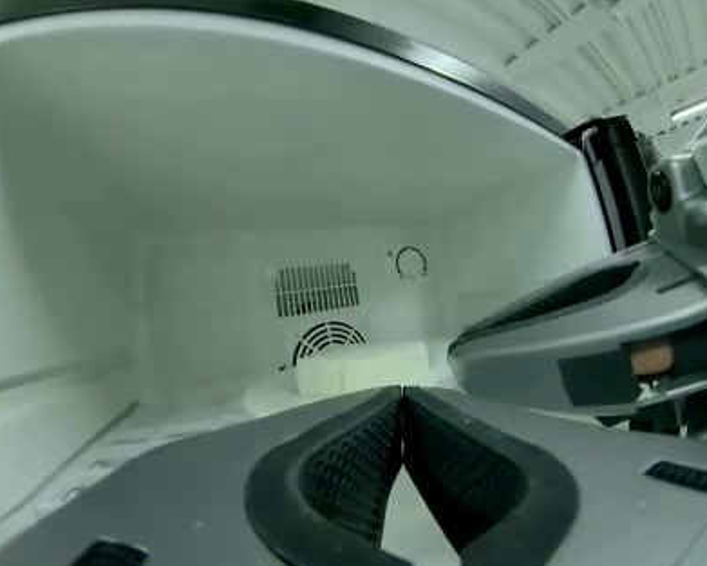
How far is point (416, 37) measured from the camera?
182.2cm

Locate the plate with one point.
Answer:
[297,387]

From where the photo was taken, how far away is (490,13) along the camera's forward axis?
176.5cm

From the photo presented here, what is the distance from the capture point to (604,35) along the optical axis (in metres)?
1.640

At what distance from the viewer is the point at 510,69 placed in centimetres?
239.4

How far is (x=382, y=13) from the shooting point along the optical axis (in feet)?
5.488

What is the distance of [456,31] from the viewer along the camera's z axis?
2008mm

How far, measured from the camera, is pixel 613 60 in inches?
77.62

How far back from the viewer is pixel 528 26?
5.993ft
